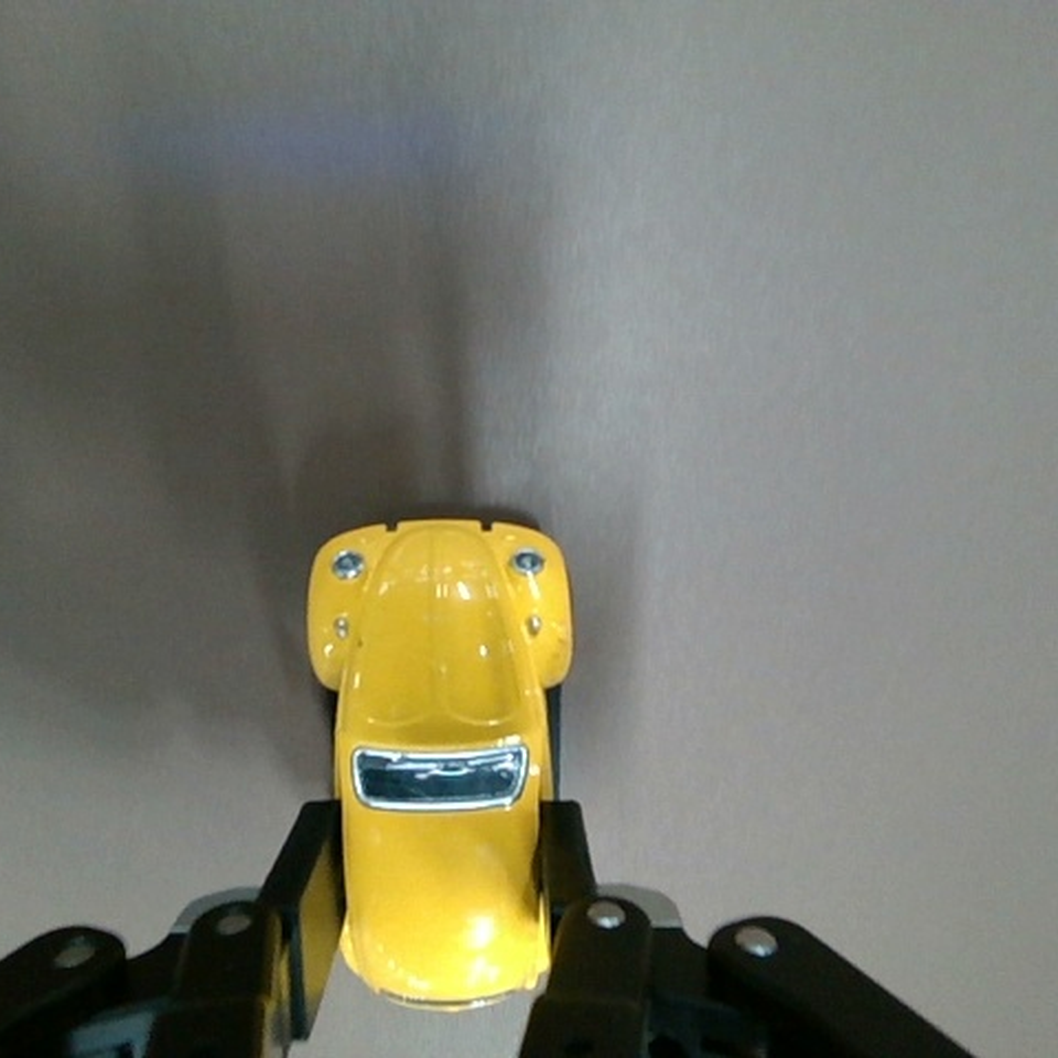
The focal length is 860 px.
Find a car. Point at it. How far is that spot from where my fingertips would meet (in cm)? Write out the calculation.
Where the fingertips would meet: pixel (443, 843), depth: about 16.4 cm
Car: pixel (437, 739), depth: about 13.7 cm
Forward = object depth - fingertip depth = 13.7 - 16.4 = -2.7 cm
Right of the fingertips: about 0.1 cm
Down from the fingertips: about -2.7 cm
Total distance = sqrt(forward^2 + right^2 + down^2) = sqrt((-2.7)^2 + 0.1^2 + (-2.7)^2) = 3.8 cm
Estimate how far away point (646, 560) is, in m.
0.165
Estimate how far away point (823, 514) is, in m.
0.164
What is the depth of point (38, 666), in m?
0.158
